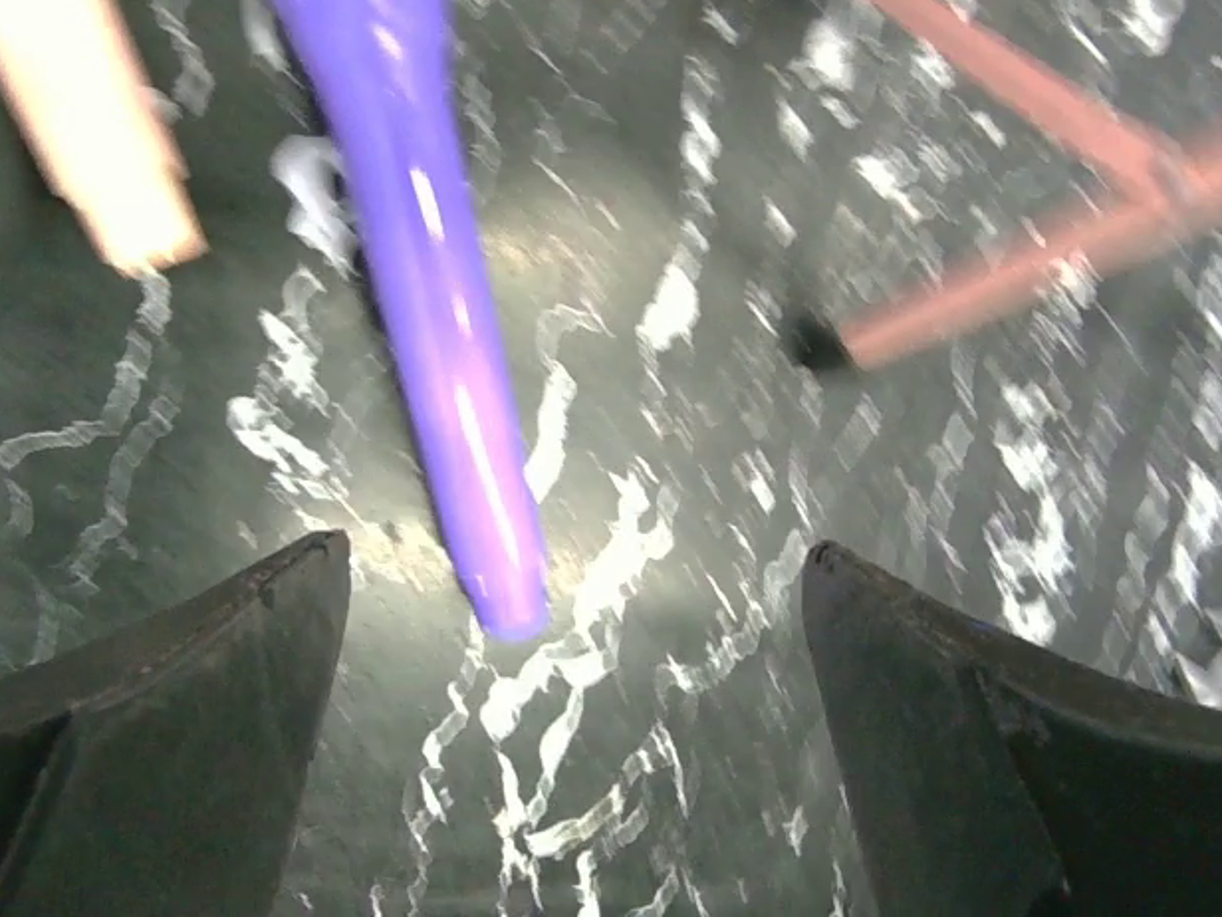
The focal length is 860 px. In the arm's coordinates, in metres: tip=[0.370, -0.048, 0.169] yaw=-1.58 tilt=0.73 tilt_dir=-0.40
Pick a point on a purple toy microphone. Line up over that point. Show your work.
Purple toy microphone: at (381, 128)
Spot straight below the gripper: (449, 425)
Error right in the picture ≈ -0.018 m
Error up in the picture ≈ 0.084 m
Picture right, in the arm's axes = (cos(yaw), sin(yaw)) = (cos(-1.58), sin(-1.58)) = (-0.009, -1.000)
Picture up, in the arm's axes = (-sin(yaw), cos(yaw)) = (1.000, -0.009)
Move = error right × picture right + error up × picture up = -0.018 × (-0.009, -1.000) + 0.084 × (1.000, -0.009) = (0.084, 0.017) m
Goal = tip + move = (0.370, -0.048) + (0.084, 0.017) = (0.454, -0.031) m
Length of the move = √(0.084² + 0.017²) = 0.086 m
Lined up before the move (within 0.02 m)? 0.086 ≥ 0.02, so no
